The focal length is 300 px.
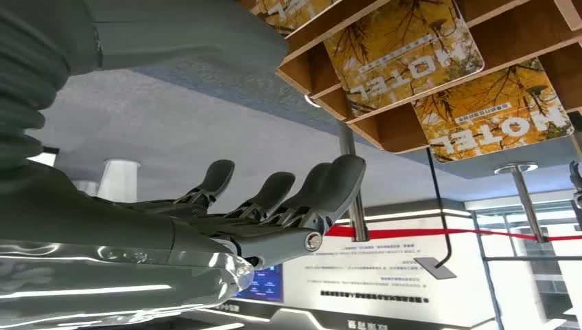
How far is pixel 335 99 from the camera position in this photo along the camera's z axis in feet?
0.46

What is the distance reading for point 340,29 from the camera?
0.11 metres

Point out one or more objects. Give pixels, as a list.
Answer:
- card rack (438, 62)
